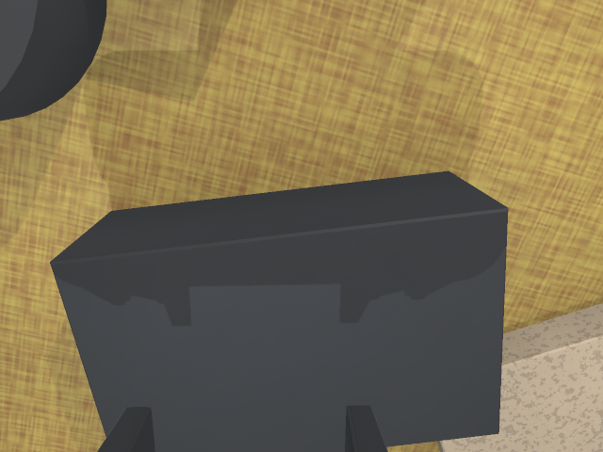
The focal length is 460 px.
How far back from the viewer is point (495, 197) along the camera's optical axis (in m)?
0.191

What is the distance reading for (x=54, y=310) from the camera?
0.201 metres

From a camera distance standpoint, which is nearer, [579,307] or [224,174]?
[224,174]

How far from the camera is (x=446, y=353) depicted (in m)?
0.152

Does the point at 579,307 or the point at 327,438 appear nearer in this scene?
the point at 327,438

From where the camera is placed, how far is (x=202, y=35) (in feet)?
0.546

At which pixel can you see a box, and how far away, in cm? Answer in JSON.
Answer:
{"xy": [296, 314], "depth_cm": 14.5}

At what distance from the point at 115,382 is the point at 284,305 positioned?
0.205 feet

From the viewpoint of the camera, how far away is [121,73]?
170 millimetres

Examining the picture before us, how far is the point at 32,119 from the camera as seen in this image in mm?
174

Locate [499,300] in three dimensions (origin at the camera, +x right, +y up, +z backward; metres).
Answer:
(0.064, -0.024, -0.146)

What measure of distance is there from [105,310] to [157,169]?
6.3cm

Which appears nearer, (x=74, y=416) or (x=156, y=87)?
(x=156, y=87)

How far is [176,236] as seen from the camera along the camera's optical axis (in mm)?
146

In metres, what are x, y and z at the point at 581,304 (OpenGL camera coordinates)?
(0.129, -0.036, -0.210)

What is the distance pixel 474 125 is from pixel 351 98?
1.98 inches

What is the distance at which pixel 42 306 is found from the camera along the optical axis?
20.0cm

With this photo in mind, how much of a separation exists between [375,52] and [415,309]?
0.313 feet
